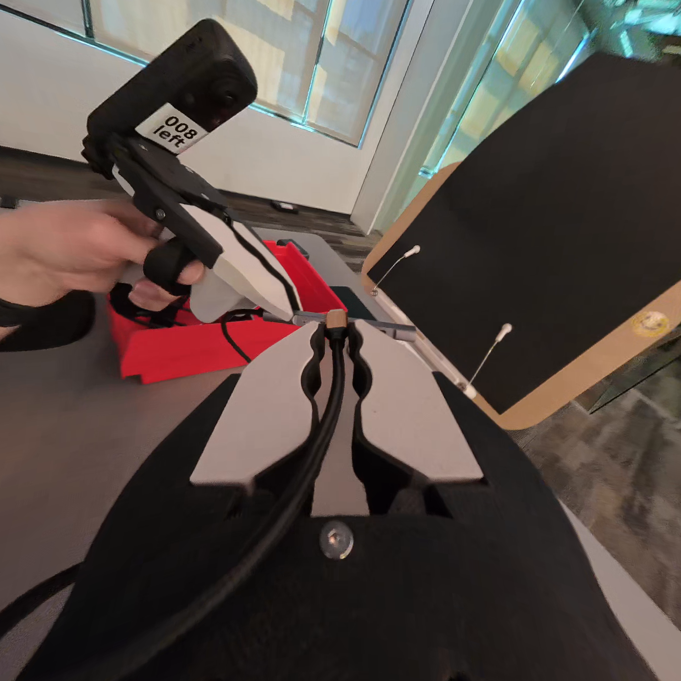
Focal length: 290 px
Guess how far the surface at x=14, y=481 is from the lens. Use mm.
250
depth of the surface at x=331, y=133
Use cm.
292.6
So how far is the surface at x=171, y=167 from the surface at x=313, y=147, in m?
3.242
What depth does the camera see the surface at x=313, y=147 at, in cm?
286.9
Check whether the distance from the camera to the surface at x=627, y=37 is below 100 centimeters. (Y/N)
N.
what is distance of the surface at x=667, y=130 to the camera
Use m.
0.317
